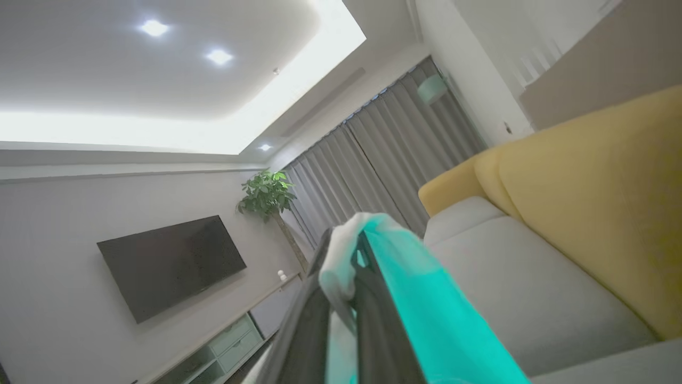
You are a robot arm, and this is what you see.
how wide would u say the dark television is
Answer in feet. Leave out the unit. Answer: 2.4
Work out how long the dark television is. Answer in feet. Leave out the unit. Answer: 3.8
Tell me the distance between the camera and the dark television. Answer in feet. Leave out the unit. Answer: 7.8
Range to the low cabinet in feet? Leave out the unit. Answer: 7.4
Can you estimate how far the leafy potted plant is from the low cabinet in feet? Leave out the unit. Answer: 6.6
